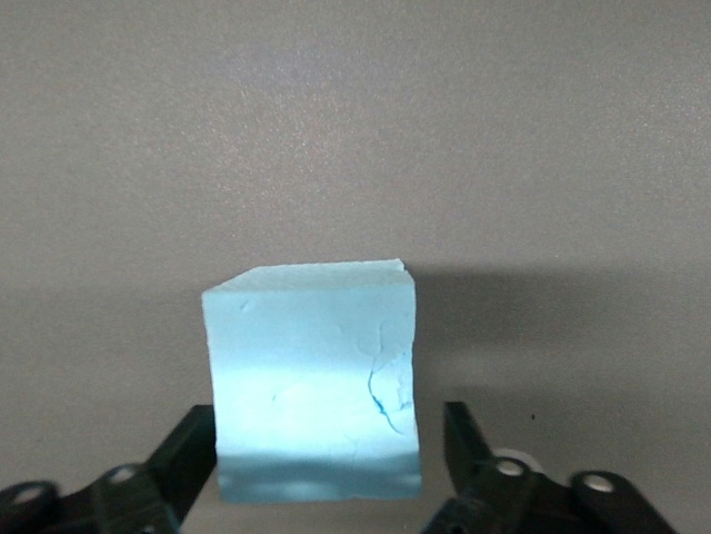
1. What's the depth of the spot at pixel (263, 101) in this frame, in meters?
0.165 meters
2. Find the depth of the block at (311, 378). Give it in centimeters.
11.1 centimeters
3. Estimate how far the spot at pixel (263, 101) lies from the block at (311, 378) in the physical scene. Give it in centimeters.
11.0 centimeters
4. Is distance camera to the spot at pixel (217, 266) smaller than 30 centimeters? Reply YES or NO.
YES
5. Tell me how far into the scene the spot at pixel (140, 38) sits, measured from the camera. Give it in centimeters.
16.5 centimeters
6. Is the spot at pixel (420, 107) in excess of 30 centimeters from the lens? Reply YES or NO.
NO
